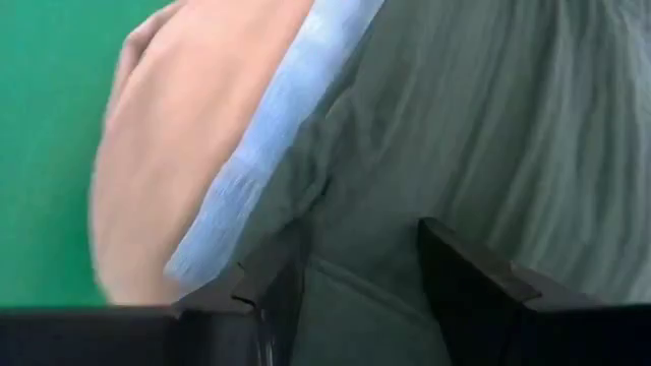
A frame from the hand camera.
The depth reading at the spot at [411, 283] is 10.5cm.
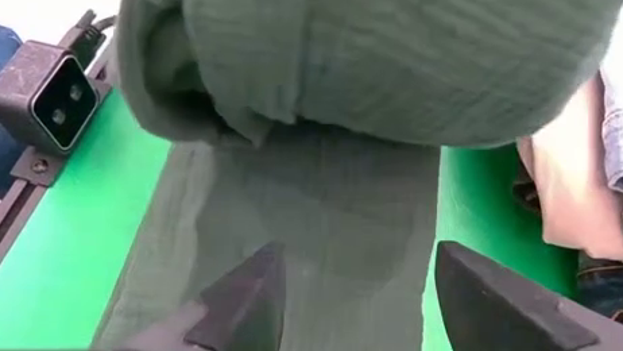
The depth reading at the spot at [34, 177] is 25.5cm.
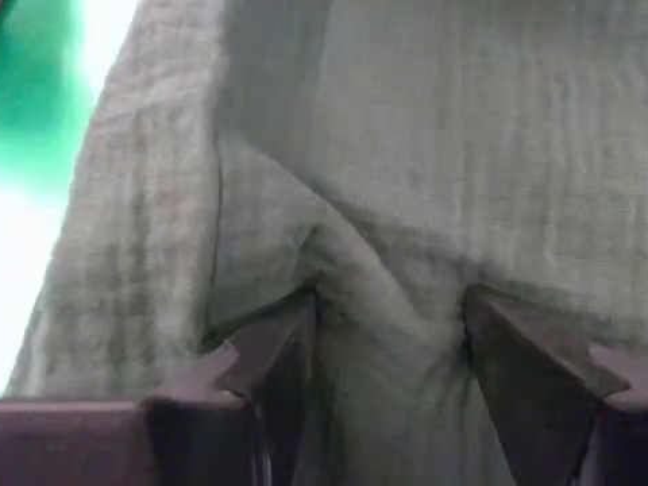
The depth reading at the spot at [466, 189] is 11.3cm.
